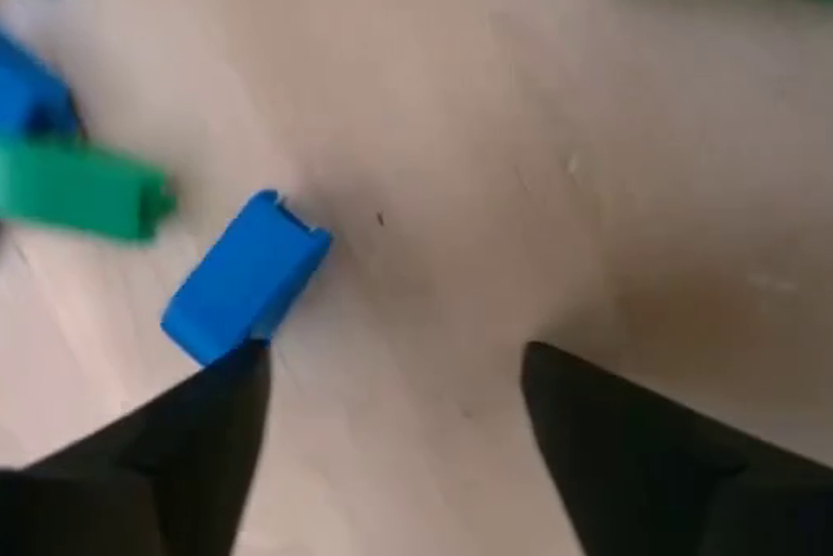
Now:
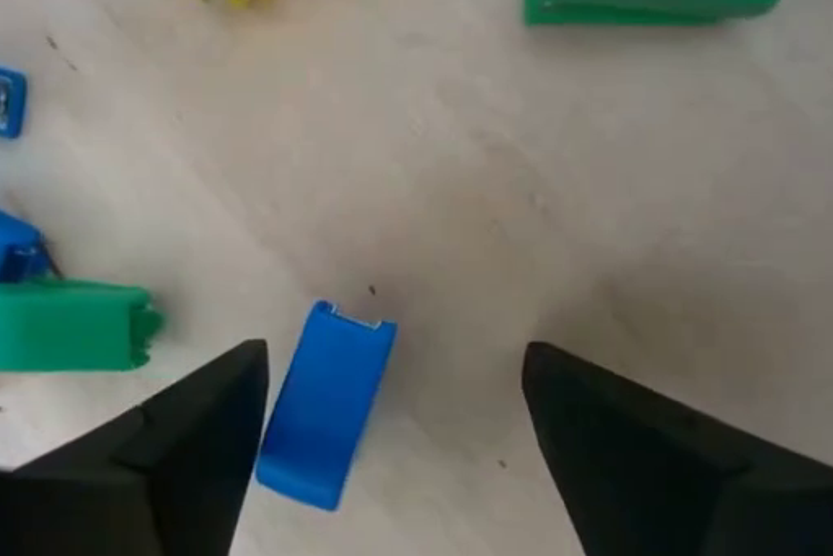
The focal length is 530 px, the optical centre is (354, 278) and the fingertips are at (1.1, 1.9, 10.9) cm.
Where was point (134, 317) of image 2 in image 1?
[146, 195]
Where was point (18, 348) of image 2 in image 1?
[36, 200]
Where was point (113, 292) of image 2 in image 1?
[128, 169]
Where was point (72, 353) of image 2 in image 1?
[83, 218]
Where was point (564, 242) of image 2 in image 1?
[585, 225]
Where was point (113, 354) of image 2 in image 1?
[122, 223]
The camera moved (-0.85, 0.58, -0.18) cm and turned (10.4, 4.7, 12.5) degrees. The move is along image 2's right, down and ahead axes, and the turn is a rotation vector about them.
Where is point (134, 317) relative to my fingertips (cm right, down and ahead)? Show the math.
In image 1: (146, 195)
Lens distortion: small
With the camera's turn undone = (146, 195) rotated by (-10.4, -4.7, -12.5) degrees = (92, 343)
Parallax in x = 92 - 134 = -42 px
Pixels from centre = 92 - 354 = -262 px
Depth = (focal length · move right - pixels from centre · move ahead) / parallax = (530 · (-0.85) - (-262) · (-0.18)) / (-42) = (-450.5 - 47.16) / (-42) = -497.66 / (-42) = 11.8 cm
Right of the camera = (x - centre x) · depth / focal length = (134 - 354) · 11.8 / 530 = -4.9 cm
Down from the camera = (y - centre y) · depth / focal length = (317 - 278) · 11.8 / 530 = 0.9 cm
Offset = (right, down, depth) - fingertips = (-4.9, 0.9, 11.8) - (1.1, 1.9, 10.9) = (-6.0, -1.0, 0.9) cm
Between the fingers? no
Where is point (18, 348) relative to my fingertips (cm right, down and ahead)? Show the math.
In image 1: (36, 200)
Lens distortion: small
With the camera's turn undone = (36, 200) rotated by (-10.4, -4.7, -12.5) degrees = (-26, 374)
Parallax in x = -26 - 18 = -44 px
Pixels from centre = -26 - 354 = -380 px
Depth = (focal length · move right - pixels from centre · move ahead) / parallax = (530 · (-0.85) - (-380) · (-0.18)) / (-44) = (-450.5 - 68.4) / (-44) = -518.9 / (-44) = 11.8 cm
Right of the camera = (x - centre x) · depth / focal length = (18 - 354) · 11.8 / 530 = -7.5 cm
Down from the camera = (y - centre y) · depth / focal length = (348 - 278) · 11.8 / 530 = 1.6 cm
Offset = (right, down, depth) - fingertips = (-7.5, 1.6, 11.8) - (1.1, 1.9, 10.9) = (-8.6, -0.3, 0.9) cm
Between the fingers? no
